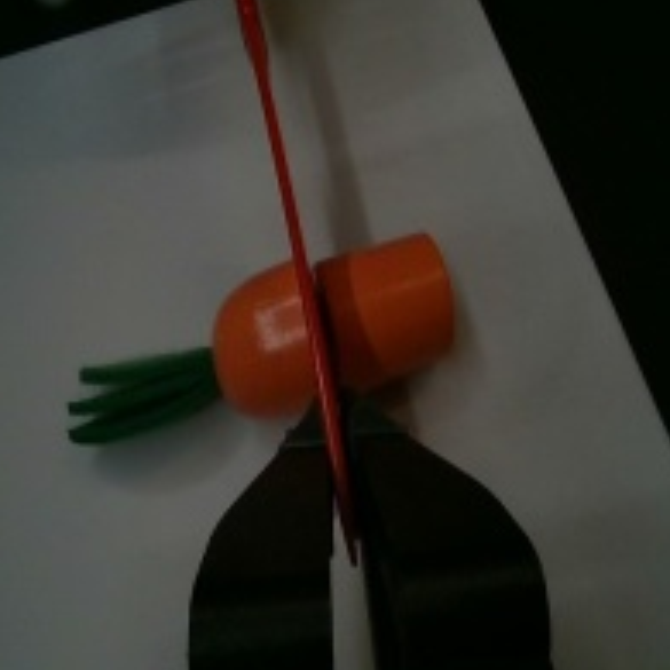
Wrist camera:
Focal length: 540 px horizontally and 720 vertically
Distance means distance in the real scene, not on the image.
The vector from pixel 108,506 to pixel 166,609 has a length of 1.4 in.
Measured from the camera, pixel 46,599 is 7.0 in away.
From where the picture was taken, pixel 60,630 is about 6.8 in away.
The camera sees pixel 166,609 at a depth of 6.9 in.
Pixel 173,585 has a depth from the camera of 7.0 in.
